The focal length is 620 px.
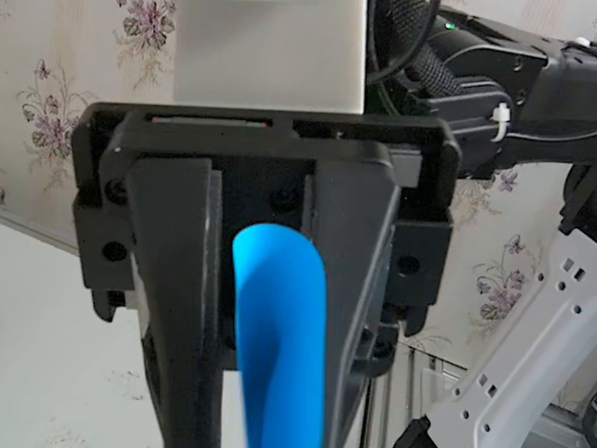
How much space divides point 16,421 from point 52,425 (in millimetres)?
33

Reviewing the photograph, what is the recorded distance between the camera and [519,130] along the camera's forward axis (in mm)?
298

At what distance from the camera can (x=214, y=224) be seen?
0.14 m

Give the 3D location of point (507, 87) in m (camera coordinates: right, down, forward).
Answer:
(0.093, -0.058, 0.284)

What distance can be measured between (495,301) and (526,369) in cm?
37.1

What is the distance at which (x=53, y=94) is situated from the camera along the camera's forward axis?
2.768ft

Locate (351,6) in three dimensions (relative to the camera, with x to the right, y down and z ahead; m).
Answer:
(0.011, -0.044, 0.133)

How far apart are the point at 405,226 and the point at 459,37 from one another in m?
0.14

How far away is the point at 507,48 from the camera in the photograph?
0.29 metres

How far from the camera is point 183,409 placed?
0.382 ft

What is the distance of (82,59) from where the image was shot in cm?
81.6

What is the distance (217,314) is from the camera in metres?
0.12

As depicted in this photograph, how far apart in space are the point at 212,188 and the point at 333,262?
0.105 ft

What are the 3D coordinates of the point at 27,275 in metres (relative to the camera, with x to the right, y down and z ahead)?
(-0.334, 0.058, 0.747)

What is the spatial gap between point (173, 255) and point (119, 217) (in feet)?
0.12

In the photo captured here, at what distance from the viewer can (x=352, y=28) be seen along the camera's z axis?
138mm

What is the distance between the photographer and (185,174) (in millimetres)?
141
